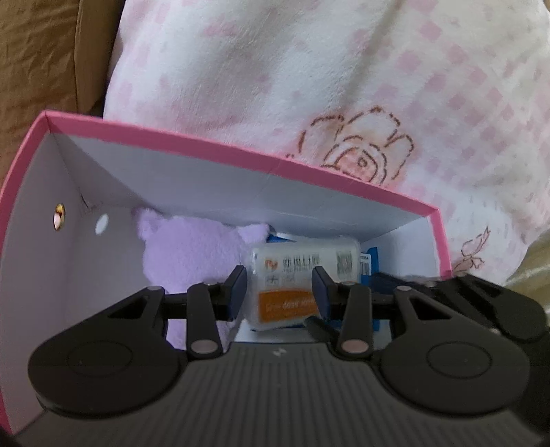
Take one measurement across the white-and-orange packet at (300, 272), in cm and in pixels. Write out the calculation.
Real span ~ 5.3 cm
Edges: (297, 240), (305, 318)
Span in the image = sqrt((305 - 297)**2 + (318 - 240)**2) = 78 px
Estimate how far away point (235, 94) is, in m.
0.134
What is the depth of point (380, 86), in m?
0.139
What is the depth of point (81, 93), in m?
0.123
